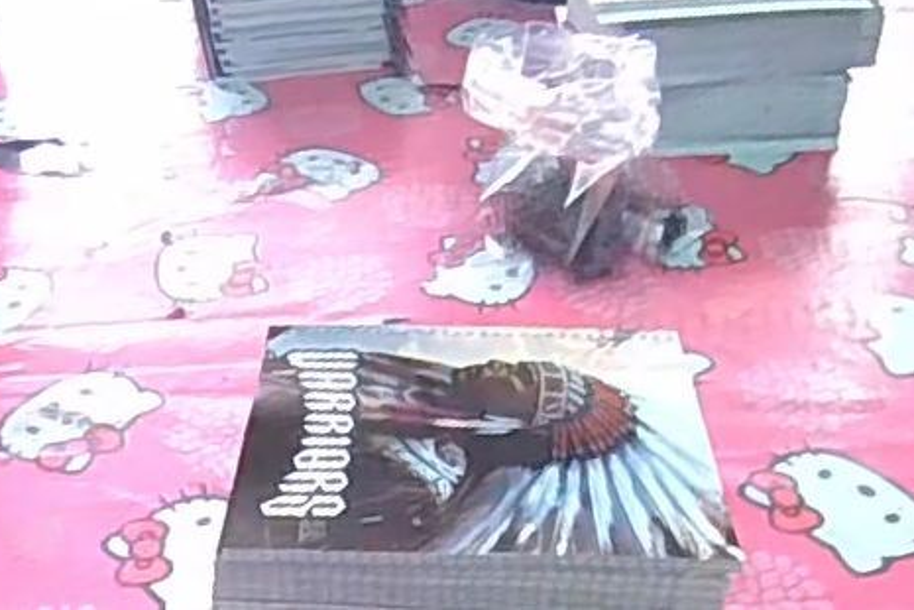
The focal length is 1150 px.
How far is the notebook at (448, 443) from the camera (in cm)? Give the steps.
Endpoints: (239, 462), (719, 472)
Actual size ≈ 20.9 cm
Size in the image = √((719 − 239)² + (472 − 462)²) = 480 px
Distance = focal length × actual size / size in the image = 1150 × 20.9 / 480 = 50.1 cm
